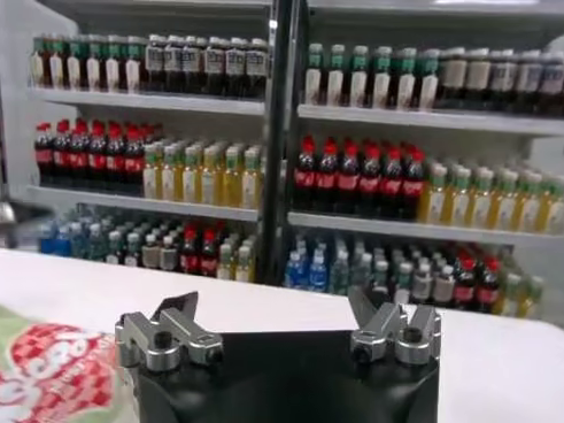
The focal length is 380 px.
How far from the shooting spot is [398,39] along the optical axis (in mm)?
1419

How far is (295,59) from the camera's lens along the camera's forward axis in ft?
3.79

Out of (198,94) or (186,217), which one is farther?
(186,217)

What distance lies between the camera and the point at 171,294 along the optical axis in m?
0.54

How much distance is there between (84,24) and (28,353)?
165.3 cm

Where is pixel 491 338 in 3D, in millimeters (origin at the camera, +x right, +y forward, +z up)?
(274, 506, -166)

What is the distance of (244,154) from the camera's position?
54.03 inches

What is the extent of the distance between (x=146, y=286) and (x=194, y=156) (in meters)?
0.85

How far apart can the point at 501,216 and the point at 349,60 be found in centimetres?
70.8

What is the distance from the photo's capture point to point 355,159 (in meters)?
1.29

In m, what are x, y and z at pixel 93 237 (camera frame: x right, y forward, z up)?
(-0.722, 1.423, -0.099)

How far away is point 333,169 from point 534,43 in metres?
0.89

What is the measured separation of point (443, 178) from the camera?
126.1 cm

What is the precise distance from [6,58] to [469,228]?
2.30 meters

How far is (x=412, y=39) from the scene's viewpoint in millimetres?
1418

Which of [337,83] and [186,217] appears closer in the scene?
[337,83]

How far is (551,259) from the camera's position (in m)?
1.53

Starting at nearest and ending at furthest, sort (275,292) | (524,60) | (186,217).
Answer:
(275,292), (524,60), (186,217)

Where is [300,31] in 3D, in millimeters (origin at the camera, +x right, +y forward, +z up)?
(54, 1159, 543)

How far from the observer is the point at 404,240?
153.0cm

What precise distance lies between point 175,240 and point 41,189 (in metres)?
0.54

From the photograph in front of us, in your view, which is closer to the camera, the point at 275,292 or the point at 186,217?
the point at 275,292

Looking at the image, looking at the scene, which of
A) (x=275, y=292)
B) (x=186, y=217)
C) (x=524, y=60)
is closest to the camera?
(x=275, y=292)
